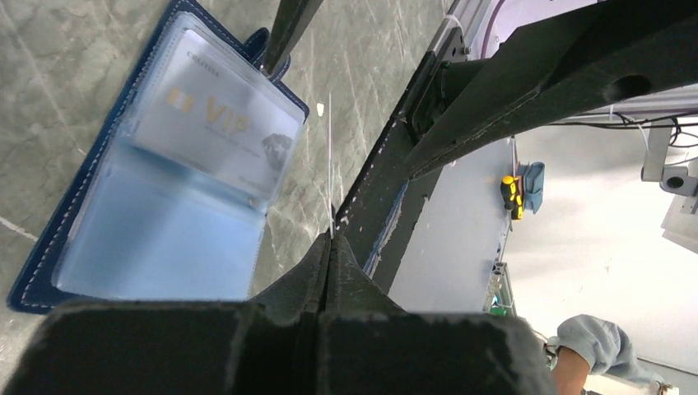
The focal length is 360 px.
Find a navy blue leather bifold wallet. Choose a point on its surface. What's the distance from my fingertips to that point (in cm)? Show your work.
Where the fingertips would meet: pixel (333, 241), depth ≈ 14.9 cm
Navy blue leather bifold wallet: pixel (151, 236), depth ≈ 16.1 cm
Ahead = object depth - fingertip depth = 16.1 - 14.9 = 1.2 cm
Right of the fingertips ≈ -8.3 cm
Down from the fingertips ≈ -0.1 cm
Distance = √(ahead² + right² + down²) = √(1.2² + (-8.3)² + (-0.1)²) = 8.4 cm
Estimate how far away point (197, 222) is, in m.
0.18
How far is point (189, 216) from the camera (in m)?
0.18
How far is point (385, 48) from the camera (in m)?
0.34
